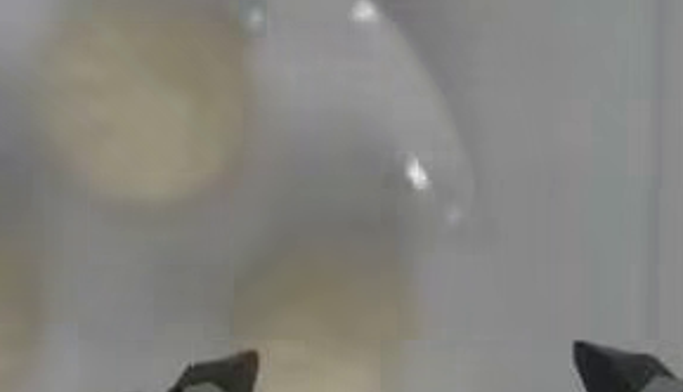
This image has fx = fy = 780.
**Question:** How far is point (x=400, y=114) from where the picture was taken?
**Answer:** Approximately 34.9 cm.

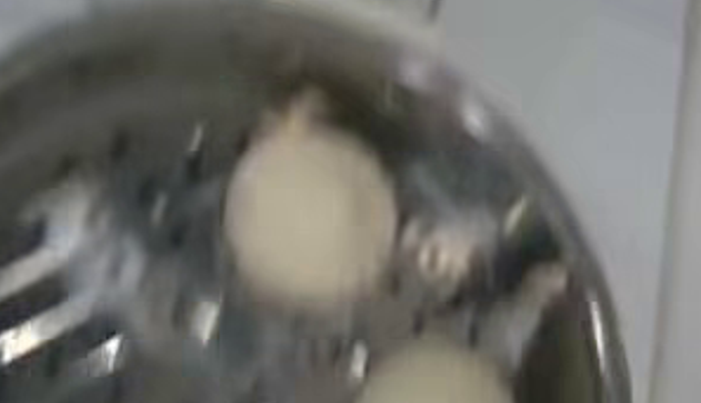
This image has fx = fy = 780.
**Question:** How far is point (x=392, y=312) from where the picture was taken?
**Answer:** Approximately 36.5 cm.

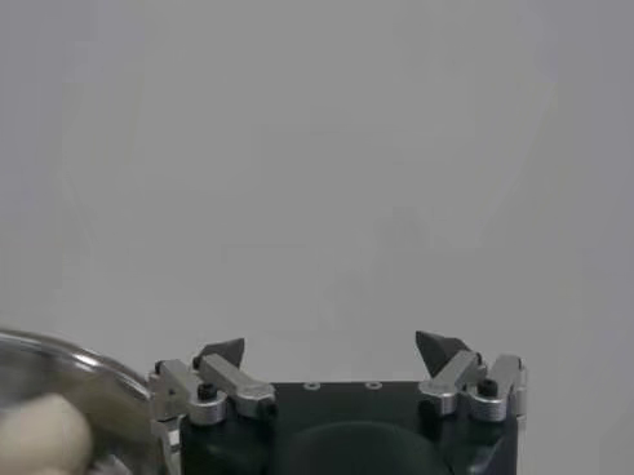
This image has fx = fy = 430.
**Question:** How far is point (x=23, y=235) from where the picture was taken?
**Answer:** Approximately 75.8 cm.

